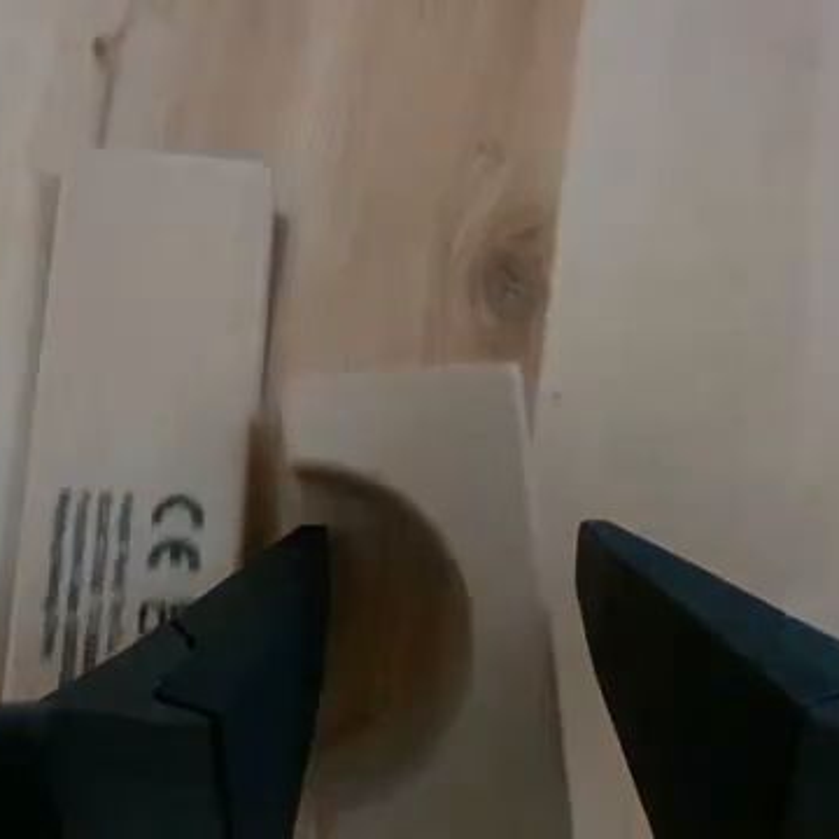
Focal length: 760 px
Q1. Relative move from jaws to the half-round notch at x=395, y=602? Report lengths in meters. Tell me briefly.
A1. Go 0.008 metres left, 0.005 metres down and 0.004 metres back.

